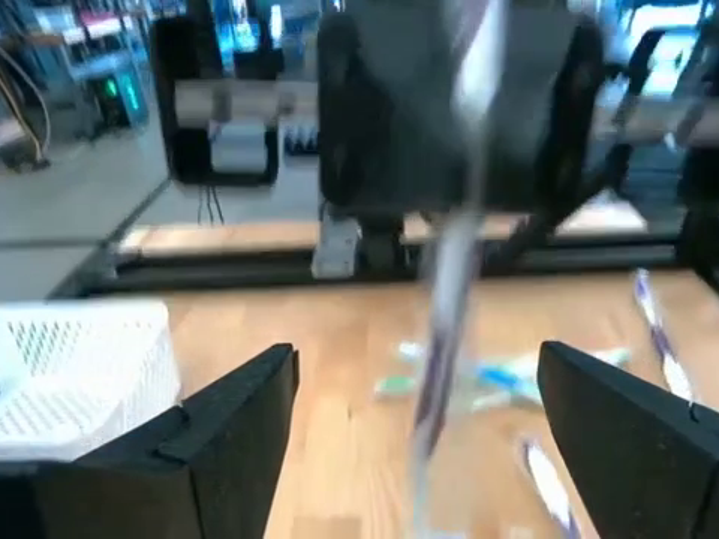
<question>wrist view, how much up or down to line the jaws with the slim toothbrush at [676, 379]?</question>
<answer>Jog 0.168 metres down.</answer>
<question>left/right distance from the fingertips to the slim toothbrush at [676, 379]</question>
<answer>It comes to 0.249 metres right.</answer>
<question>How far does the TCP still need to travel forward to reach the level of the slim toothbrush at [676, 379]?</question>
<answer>Estimated 0.258 metres.</answer>
